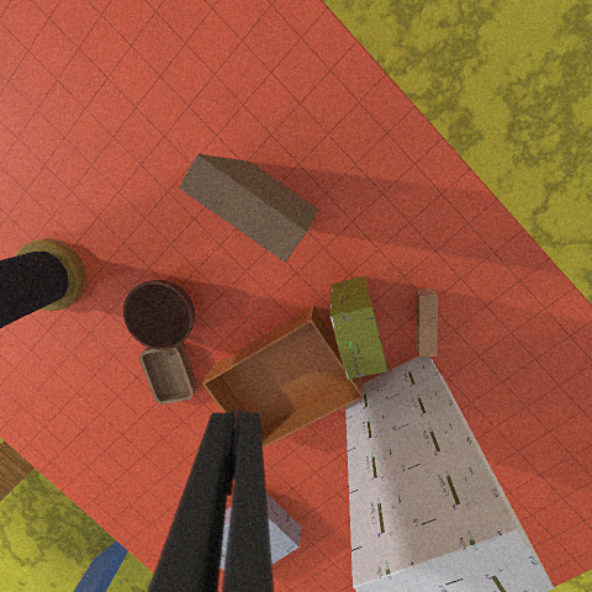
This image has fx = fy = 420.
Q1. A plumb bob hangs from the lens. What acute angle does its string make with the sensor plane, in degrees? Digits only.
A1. 73

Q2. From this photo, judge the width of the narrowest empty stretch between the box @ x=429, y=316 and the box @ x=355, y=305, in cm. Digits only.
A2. 4.4

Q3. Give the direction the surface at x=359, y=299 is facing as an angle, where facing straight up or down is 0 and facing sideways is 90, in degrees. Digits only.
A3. 90

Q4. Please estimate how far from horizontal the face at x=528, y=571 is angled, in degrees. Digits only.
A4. 0

